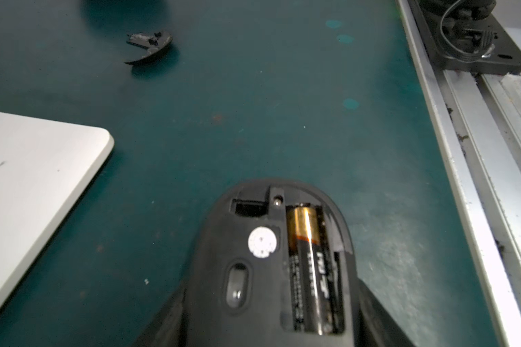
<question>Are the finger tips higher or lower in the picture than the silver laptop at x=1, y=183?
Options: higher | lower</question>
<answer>lower</answer>
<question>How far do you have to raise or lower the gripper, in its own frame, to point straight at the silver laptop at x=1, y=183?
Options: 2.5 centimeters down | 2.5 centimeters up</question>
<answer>2.5 centimeters up</answer>
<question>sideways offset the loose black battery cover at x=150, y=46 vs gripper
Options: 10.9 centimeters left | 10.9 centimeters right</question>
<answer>10.9 centimeters left</answer>
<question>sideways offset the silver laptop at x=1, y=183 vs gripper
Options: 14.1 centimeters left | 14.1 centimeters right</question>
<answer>14.1 centimeters left</answer>
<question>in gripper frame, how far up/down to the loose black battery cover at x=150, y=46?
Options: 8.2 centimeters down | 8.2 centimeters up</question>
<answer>8.2 centimeters up</answer>
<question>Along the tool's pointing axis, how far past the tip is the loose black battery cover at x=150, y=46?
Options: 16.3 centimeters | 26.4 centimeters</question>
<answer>16.3 centimeters</answer>
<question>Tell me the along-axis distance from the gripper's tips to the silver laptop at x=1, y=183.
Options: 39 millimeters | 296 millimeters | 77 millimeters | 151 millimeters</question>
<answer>39 millimeters</answer>
